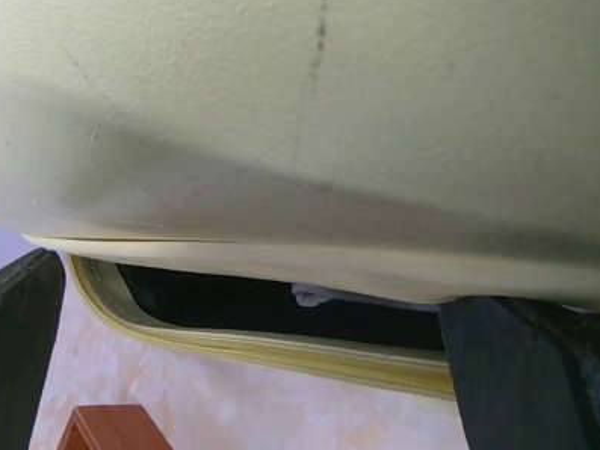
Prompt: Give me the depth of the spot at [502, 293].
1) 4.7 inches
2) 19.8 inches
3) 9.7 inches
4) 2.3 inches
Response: 1

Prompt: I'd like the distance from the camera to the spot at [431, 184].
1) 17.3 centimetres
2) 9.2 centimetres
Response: 2

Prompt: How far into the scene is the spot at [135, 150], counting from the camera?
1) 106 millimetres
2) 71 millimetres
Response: 1

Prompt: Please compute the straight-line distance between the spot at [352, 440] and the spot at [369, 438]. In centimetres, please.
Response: 1.0 centimetres

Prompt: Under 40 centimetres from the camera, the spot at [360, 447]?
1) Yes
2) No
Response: 1

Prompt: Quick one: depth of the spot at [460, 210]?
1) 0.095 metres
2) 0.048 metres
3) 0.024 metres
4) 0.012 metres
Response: 1

